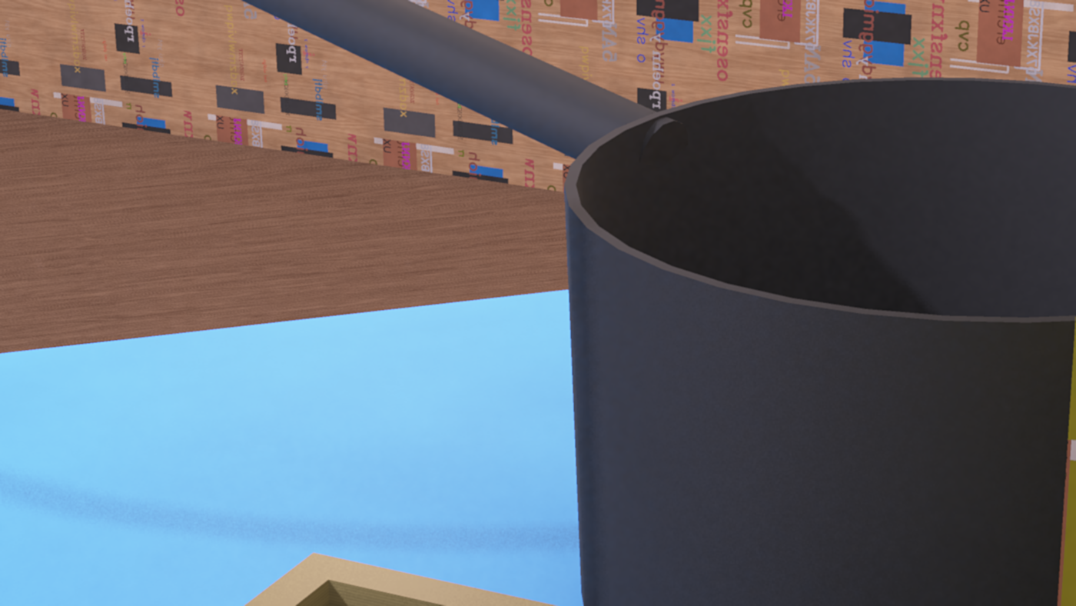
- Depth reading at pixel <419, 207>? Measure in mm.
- 3289 millimeters
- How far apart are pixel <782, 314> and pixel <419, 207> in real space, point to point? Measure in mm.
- 2771 millimeters
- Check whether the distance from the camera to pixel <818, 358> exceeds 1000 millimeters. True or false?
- false
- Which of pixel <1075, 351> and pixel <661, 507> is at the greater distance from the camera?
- pixel <661, 507>
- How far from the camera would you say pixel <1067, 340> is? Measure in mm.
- 516 millimeters
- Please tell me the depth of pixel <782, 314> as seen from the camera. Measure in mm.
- 530 millimeters
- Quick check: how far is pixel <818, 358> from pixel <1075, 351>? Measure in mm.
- 109 millimeters
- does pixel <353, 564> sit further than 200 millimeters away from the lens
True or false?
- true
